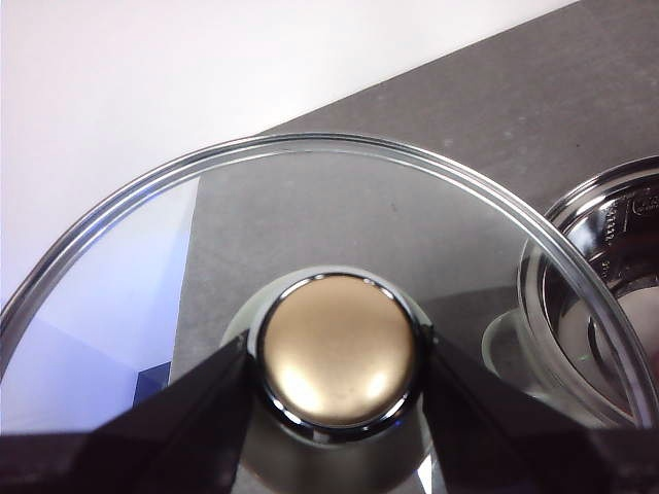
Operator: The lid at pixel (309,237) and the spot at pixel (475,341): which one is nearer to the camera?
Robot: spot at pixel (475,341)
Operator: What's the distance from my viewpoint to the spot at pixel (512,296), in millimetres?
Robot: 503
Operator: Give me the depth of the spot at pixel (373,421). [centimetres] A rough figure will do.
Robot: 10
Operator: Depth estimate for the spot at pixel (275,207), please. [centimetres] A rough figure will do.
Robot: 75
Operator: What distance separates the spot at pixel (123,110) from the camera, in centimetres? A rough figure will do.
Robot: 77
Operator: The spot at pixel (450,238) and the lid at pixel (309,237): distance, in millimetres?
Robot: 208
